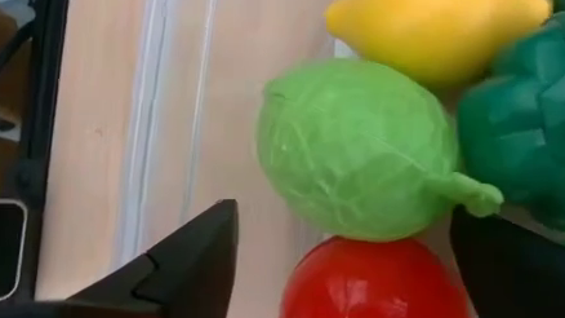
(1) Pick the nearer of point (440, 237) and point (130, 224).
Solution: point (440, 237)
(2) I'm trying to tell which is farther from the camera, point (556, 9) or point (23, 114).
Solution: point (23, 114)
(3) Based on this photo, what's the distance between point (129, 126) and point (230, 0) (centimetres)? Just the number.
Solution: 7
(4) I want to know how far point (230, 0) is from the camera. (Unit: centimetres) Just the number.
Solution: 18
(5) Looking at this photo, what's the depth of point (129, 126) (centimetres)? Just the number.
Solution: 19
